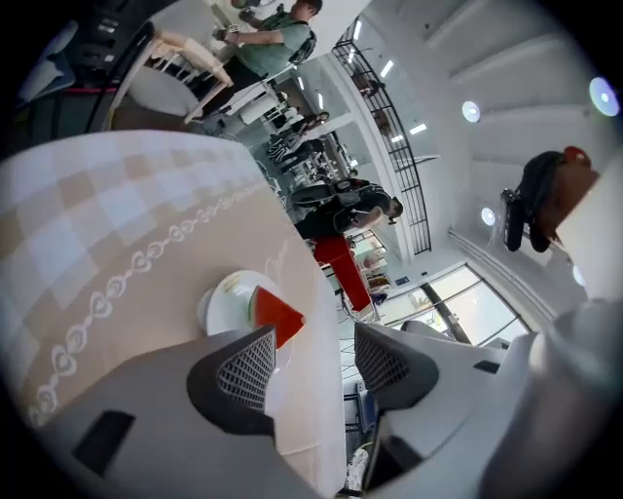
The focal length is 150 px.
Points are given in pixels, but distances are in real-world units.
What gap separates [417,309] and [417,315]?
0.613 feet

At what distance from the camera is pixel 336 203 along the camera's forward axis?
1.417 m

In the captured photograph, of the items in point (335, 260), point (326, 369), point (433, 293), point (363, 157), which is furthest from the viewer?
point (363, 157)

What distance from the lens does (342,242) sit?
140.7cm

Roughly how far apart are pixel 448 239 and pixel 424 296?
2637 millimetres

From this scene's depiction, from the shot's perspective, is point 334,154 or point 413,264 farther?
point 413,264

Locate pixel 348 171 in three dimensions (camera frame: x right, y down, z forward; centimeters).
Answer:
(99.8, -231.3, 395.2)

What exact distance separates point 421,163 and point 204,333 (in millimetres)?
5716

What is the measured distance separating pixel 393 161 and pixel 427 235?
108.07 inches

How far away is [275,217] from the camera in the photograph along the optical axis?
0.372 meters

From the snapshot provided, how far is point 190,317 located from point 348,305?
5.259 ft

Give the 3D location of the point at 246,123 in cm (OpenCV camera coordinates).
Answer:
(-126.0, -236.9, 209.4)

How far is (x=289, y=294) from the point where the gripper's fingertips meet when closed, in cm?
19.4

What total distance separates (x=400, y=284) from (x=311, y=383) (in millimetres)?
4776

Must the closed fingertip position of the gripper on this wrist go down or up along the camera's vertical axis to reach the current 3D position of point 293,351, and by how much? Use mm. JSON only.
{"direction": "down", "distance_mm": 123}

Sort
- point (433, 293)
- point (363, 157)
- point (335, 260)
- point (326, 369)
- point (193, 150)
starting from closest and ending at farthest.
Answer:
point (193, 150) < point (326, 369) < point (335, 260) < point (433, 293) < point (363, 157)

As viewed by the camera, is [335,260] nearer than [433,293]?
Yes

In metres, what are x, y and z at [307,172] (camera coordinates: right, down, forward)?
(-0.217, -2.393, 4.262)

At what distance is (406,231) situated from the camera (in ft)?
13.760

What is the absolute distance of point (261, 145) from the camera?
247.9 cm

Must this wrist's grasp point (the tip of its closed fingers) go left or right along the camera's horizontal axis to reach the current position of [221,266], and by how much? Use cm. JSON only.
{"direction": "left", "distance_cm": 12.7}

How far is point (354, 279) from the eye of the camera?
133.2 centimetres

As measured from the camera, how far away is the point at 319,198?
55.60 inches

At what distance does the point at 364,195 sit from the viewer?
1.314m

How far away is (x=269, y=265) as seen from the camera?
0.878 feet

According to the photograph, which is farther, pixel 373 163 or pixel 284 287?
pixel 373 163

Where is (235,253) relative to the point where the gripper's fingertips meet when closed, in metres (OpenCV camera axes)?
(-0.124, -0.047, 0.090)
